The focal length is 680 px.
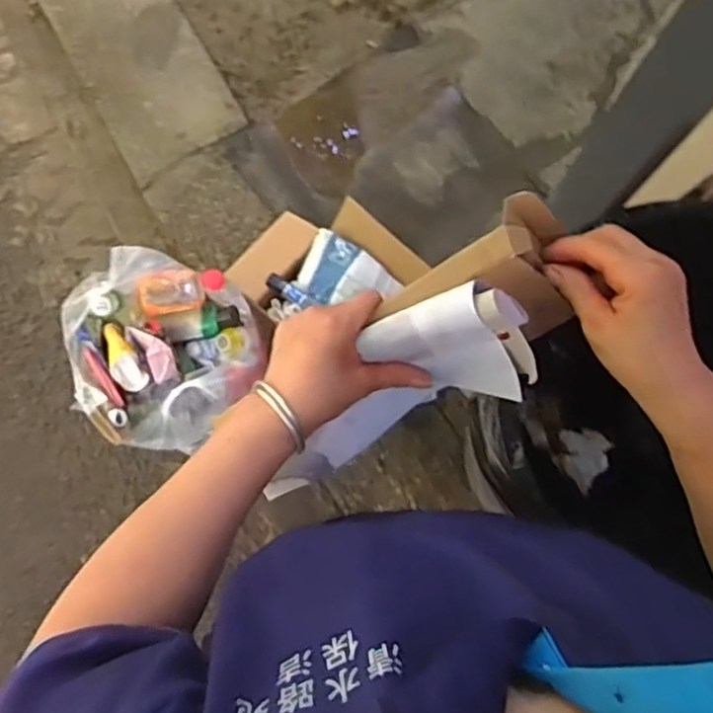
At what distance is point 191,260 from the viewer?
1505 millimetres

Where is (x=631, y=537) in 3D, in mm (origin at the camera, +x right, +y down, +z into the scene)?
(467, 307, 1160)

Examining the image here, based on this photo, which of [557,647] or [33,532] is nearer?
[557,647]

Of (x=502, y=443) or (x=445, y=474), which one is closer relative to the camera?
(x=502, y=443)

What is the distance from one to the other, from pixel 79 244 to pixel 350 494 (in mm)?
823

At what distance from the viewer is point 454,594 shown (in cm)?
33.1

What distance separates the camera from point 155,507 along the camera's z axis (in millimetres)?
446

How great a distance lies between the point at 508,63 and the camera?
63.73 inches

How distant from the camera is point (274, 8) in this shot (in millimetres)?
1677

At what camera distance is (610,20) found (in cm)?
167.5

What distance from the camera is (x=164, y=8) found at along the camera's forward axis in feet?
5.282

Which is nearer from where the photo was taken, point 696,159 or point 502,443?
point 502,443

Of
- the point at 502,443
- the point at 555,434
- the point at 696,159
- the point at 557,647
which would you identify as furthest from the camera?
the point at 696,159

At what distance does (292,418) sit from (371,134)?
1174 mm

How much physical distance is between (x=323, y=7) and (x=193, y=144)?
0.492 m

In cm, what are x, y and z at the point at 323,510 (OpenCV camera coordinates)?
(-6.9, 31.9, 142.2)

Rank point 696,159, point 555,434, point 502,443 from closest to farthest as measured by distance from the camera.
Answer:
point 502,443
point 555,434
point 696,159

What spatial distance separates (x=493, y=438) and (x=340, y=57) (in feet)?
3.786

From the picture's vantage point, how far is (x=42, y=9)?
1.666 m

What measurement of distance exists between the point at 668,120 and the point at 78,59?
1.373 m

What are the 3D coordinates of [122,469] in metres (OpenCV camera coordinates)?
(-0.490, 0.237, 1.435)

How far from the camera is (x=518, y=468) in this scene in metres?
0.809

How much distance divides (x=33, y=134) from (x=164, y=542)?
1.472m
